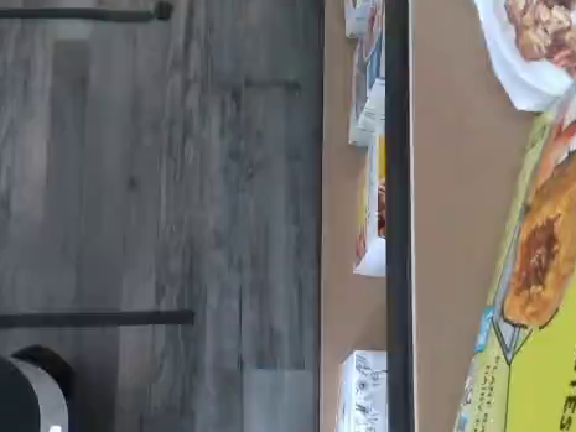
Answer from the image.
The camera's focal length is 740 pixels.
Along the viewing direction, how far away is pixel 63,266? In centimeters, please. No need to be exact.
Around 103 cm.
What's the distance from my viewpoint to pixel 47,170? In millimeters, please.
1064 mm from the camera.
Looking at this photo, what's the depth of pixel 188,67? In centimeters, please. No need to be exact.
Roughly 110 cm from the viewpoint.
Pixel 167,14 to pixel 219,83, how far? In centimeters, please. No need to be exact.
They're about 13 cm apart.
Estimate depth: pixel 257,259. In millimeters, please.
Approximately 1030 mm.
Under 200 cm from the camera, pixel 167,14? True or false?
true
